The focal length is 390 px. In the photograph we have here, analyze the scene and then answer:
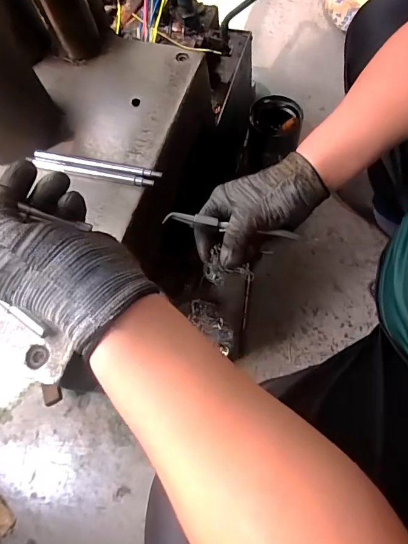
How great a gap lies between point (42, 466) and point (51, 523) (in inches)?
3.35

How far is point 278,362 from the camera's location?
0.81 metres

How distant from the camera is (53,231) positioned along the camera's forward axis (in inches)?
9.95

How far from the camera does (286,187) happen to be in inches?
14.95

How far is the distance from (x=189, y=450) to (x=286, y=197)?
9.28 inches

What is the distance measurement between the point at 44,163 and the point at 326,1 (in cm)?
90.5

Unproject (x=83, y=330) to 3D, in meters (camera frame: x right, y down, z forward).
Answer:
(-0.071, 0.030, 0.253)

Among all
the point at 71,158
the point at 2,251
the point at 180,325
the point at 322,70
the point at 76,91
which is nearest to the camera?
the point at 2,251

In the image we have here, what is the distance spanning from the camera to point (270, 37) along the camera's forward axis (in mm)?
1078

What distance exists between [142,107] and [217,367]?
0.37 m

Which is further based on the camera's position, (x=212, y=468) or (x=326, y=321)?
(x=326, y=321)

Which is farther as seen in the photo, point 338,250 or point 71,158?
point 338,250

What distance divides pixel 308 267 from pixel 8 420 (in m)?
0.65

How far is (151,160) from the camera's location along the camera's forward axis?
1.523ft

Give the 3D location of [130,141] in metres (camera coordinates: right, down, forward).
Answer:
(-0.093, -0.171, 0.477)

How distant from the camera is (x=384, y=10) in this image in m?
0.47

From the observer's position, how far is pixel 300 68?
104.4 centimetres

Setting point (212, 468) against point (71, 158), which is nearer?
point (212, 468)

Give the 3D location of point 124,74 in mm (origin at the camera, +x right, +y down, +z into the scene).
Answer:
(-115, -288, 520)

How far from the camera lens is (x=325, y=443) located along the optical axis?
0.955 ft

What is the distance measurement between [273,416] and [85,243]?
0.17 meters

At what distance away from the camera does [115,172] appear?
17.86 inches

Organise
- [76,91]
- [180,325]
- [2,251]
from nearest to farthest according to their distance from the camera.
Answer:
[2,251] → [180,325] → [76,91]
